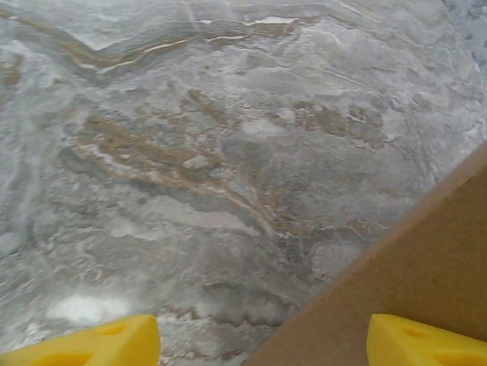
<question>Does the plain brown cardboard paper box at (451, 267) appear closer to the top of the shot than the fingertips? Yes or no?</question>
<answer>Yes</answer>
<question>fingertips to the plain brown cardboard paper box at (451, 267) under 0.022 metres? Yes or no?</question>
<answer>No</answer>
